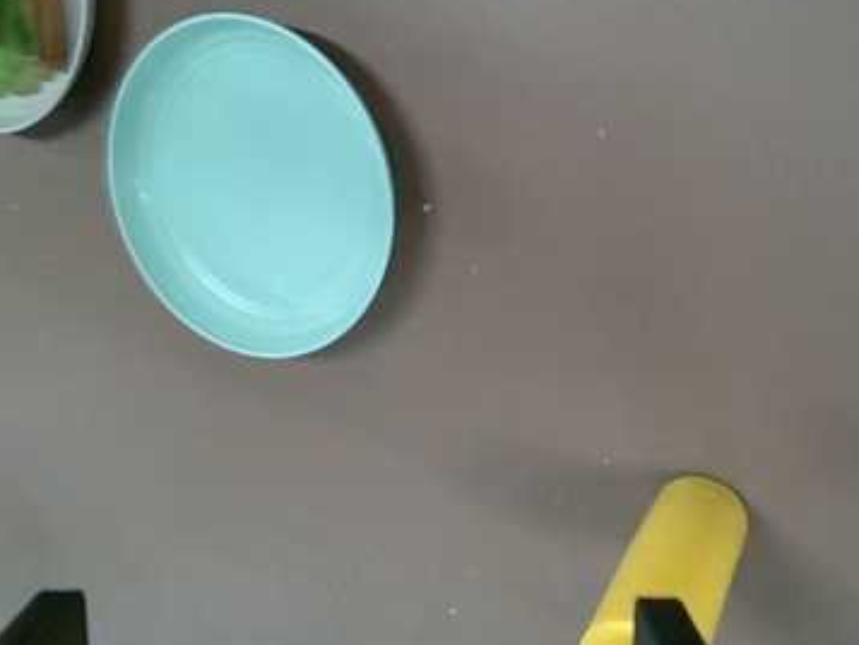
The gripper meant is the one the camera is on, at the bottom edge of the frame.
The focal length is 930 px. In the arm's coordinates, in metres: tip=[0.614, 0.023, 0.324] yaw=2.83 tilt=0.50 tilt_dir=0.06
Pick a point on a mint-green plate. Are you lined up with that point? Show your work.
Mint-green plate: at (249, 176)
Going straight down, the gripper lands at: (710, 225)
Error right in the image ≈ -0.266 m
Error up in the image ≈ 0.005 m
Image right, in the arm's axes = (cos(yaw), sin(yaw)) = (cos(2.83), sin(2.83)) = (-0.952, 0.307)
Image up, in the arm's axes = (-sin(yaw), cos(yaw)) = (-0.307, -0.952)
Move = error right · image right + error up · image up = -0.266 · (-0.952, 0.307) + 0.005 · (-0.307, -0.952) = (0.252, -0.086) m
Target = tip + move = (0.614, 0.023) + (0.252, -0.086) = (0.866, -0.063) m
Length of the move = √(0.252² + (-0.086)²) = 0.266 m
Lined up (within 0.02 m)? 0.266 ≥ 0.02, so no
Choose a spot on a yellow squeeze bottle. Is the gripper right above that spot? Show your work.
Yellow squeeze bottle: at (682, 557)
Going straight down, the gripper lands at: (710, 225)
Error right in the image ≈ 0.011 m, ignoring height (the point only appears left of the landing spot because of the viewpoint)
Error up in the image ≈ -0.132 m
Image right, in the arm's axes = (cos(yaw), sin(yaw)) = (cos(2.83), sin(2.83)) = (-0.952, 0.307)
Image up, in the arm's axes = (-sin(yaw), cos(yaw)) = (-0.307, -0.952)
Move = error right · image right + error up · image up = 0.011 · (-0.952, 0.307) + (-0.132) · (-0.307, -0.952) = (0.030, 0.129) m
Target = tip + move = (0.614, 0.023) + (0.030, 0.129) = (0.644, 0.152) m
Length of the move = √(0.030² + 0.129²) = 0.132 m
Lined up (within 0.02 m)? 0.132 ≥ 0.02, so no
